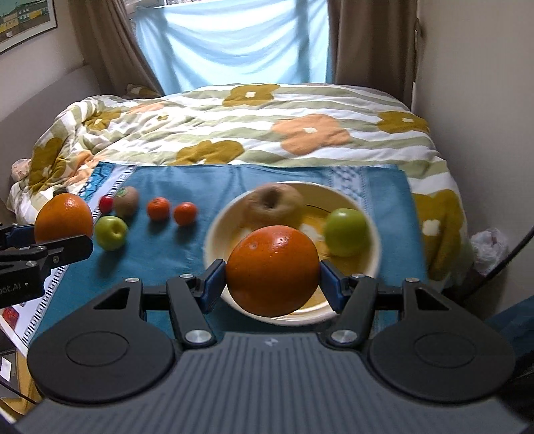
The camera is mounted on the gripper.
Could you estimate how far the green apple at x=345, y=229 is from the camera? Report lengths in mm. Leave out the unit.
265
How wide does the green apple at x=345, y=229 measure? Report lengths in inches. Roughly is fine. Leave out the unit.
2
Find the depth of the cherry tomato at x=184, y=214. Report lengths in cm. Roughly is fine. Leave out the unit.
34
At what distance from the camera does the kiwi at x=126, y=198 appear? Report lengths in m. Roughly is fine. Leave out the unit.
0.37
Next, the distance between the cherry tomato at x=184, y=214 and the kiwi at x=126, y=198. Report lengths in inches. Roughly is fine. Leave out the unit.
5
